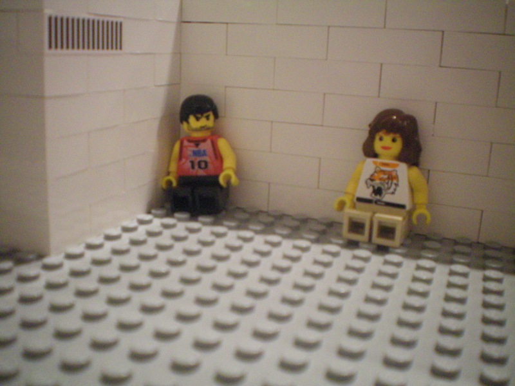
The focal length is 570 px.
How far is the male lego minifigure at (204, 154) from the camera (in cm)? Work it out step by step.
Edge pixels: (207, 95), (178, 212)
Real size ~ 3.7 cm
Size in the image = sqrt((207 - 178)**2 + (212 - 95)**2) = 121 px
Distance from the camera = focal length * real size / size in the image = 570 * 3.7 / 121 = 17.4 cm
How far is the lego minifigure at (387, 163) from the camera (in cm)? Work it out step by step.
Edge pixels: (386, 108), (386, 247)
Real size ~ 3.8 cm
Size in the image = 247 - 108 = 139 px
Distance from the camera = focal length * real size / size in the image = 570 * 3.8 / 139 = 15.6 cm
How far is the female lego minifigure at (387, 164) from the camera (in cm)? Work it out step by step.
Edge pixels: (388, 108), (389, 247)
Real size ~ 3.8 cm
Size in the image = sqrt((389 - 388)**2 + (247 - 108)**2) = 139 px
Distance from the camera = focal length * real size / size in the image = 570 * 3.8 / 139 = 15.6 cm
